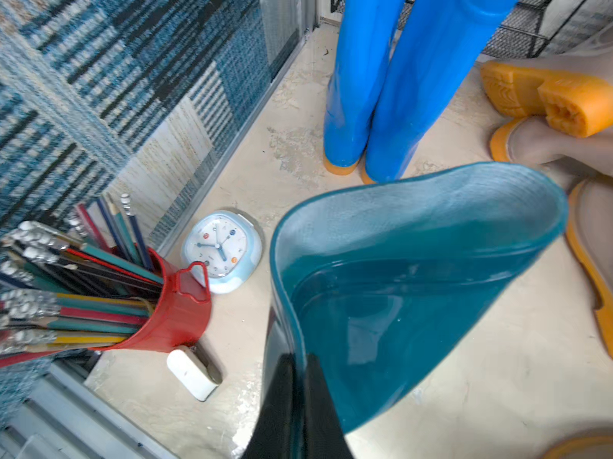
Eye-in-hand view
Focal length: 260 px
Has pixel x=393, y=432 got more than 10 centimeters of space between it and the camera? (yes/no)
yes
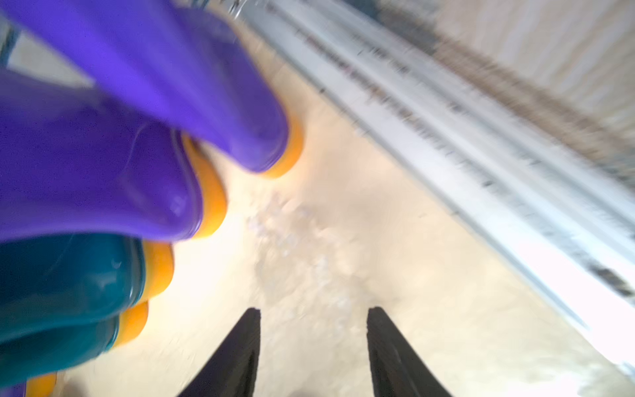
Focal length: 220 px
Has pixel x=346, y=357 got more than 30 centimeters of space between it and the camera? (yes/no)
no
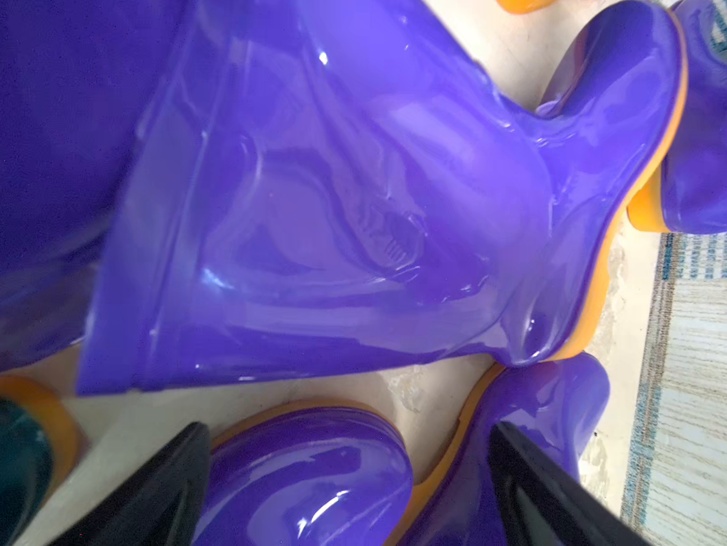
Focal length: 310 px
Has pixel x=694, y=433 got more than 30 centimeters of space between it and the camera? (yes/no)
yes
